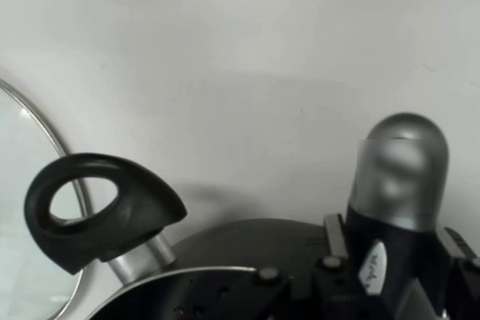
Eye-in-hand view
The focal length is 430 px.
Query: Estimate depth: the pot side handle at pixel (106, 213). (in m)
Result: About 0.22 m
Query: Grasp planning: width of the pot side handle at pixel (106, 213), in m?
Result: About 0.07 m
